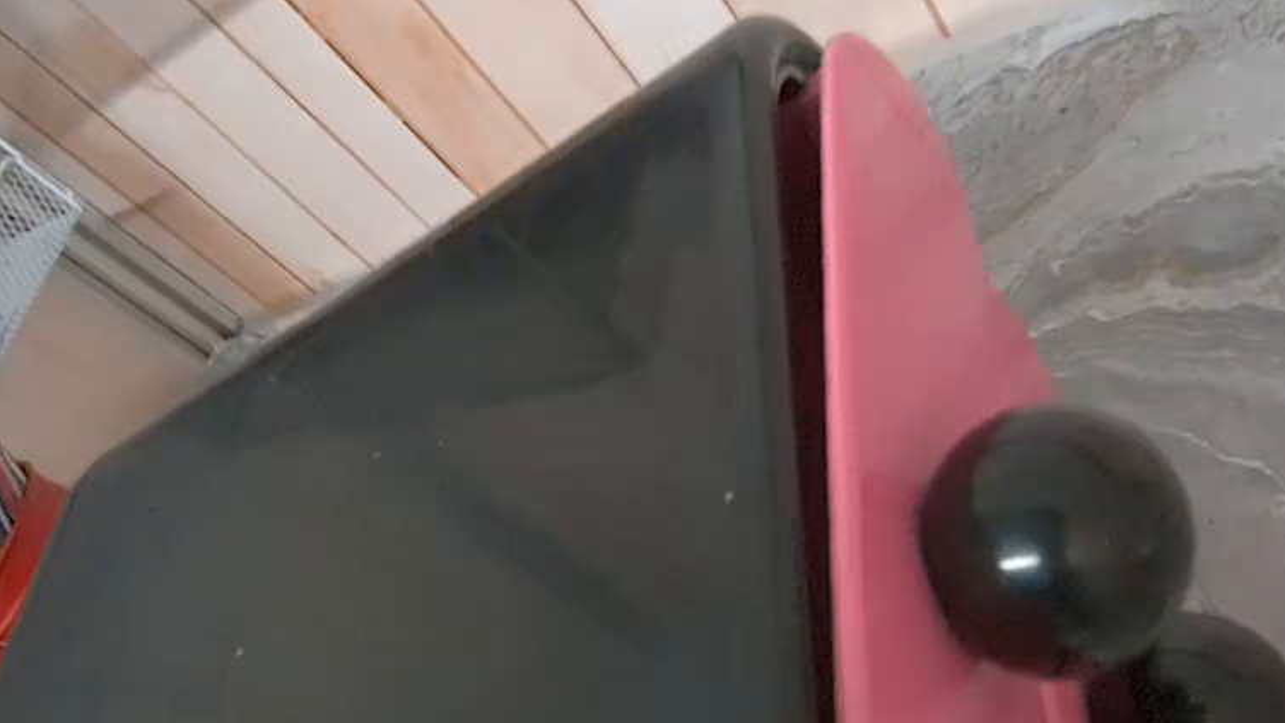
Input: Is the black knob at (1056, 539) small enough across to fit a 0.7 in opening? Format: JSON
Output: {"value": false}
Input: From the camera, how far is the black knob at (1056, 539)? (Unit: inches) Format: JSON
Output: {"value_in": 5.3}
